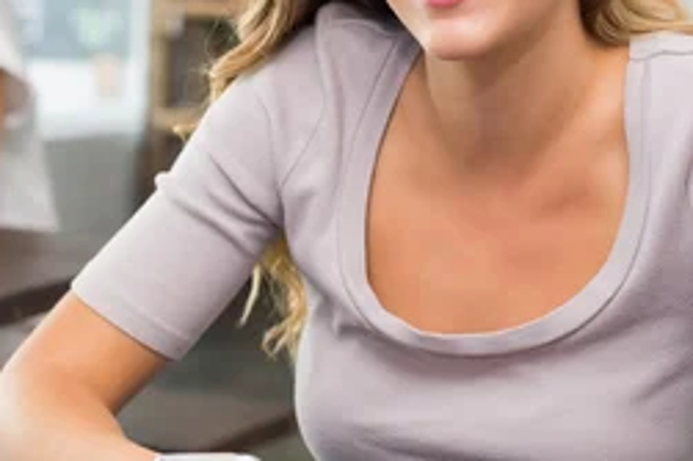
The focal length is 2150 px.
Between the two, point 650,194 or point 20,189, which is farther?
point 20,189

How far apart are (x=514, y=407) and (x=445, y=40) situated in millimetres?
277

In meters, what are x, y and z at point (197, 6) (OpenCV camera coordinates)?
(-0.47, -0.71, 6.82)

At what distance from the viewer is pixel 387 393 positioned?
165 cm

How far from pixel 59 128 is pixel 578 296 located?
5.08 m

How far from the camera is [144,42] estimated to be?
6.85 metres

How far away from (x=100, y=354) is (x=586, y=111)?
423mm

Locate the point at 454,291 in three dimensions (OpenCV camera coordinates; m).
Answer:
(0.08, 0.05, 1.66)

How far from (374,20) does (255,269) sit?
0.23 meters

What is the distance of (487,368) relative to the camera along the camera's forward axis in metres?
1.62

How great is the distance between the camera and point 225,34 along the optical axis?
259 inches

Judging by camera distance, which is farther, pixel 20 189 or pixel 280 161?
pixel 20 189

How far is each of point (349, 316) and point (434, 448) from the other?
124 mm

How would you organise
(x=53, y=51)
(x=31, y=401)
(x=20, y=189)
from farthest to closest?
(x=53, y=51), (x=20, y=189), (x=31, y=401)

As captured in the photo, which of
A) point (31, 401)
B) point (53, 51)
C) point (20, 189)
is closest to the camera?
point (31, 401)

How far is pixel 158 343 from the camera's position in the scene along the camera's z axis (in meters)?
1.68

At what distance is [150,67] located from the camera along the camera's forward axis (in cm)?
685

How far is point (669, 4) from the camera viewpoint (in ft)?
5.99

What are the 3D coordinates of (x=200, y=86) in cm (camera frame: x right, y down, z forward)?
(-42, -41, 619)

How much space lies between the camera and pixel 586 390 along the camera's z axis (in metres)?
1.61

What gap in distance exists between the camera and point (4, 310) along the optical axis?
232 centimetres

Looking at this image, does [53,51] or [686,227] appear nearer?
[686,227]

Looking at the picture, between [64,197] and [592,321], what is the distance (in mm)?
5080
